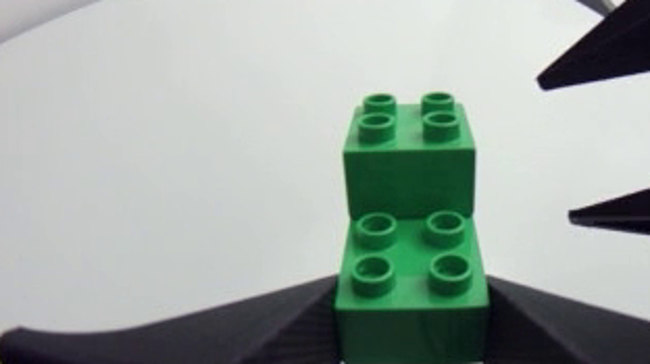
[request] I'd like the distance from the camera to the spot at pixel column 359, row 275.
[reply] Its depth is about 0.100 m.
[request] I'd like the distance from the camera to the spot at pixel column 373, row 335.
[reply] Its depth is about 0.098 m.
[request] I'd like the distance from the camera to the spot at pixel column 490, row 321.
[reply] Its depth is about 0.089 m.
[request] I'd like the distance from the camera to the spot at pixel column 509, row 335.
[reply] Its depth is about 0.076 m.
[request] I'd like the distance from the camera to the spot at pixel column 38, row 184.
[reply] Its depth is about 0.386 m.
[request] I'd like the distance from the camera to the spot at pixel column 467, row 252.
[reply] Its depth is about 0.103 m.
